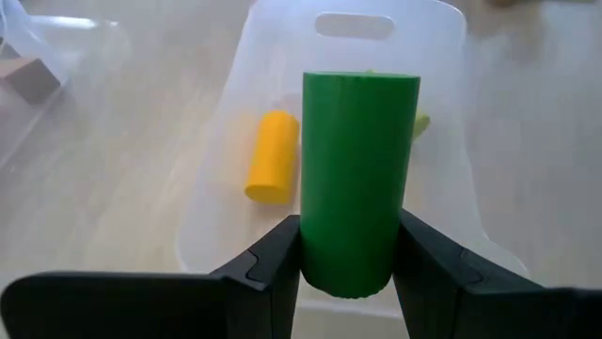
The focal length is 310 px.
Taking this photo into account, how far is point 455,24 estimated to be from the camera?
0.320m

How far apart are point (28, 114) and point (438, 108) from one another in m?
0.342

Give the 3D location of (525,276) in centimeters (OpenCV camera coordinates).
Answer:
(14.0, 6.5, 19.1)

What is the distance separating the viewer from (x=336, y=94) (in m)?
0.068

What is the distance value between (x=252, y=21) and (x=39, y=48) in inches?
7.57

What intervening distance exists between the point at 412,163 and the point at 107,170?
233 mm

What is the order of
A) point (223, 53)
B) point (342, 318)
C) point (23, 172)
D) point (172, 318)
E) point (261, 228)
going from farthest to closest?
1. point (223, 53)
2. point (23, 172)
3. point (261, 228)
4. point (342, 318)
5. point (172, 318)

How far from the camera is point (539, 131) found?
24.8 cm

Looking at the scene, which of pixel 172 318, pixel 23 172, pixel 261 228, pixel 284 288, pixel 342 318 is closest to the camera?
pixel 172 318

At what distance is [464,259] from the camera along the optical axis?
2.68 inches

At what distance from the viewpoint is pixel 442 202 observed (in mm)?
216

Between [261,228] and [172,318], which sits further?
[261,228]

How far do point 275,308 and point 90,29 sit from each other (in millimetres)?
380

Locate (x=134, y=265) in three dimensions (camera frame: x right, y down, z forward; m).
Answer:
(-0.109, 0.060, 0.195)

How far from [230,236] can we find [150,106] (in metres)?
0.143

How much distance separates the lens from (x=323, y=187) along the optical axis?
75 mm

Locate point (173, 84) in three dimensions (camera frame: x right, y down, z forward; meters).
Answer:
(-0.119, -0.081, 0.277)

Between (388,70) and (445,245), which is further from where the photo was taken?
(388,70)

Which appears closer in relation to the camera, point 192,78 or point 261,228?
point 261,228

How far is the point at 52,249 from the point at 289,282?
0.208m

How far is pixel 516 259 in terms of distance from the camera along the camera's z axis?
196mm

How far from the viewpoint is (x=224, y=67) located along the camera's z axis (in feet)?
0.942

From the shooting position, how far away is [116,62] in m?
0.291
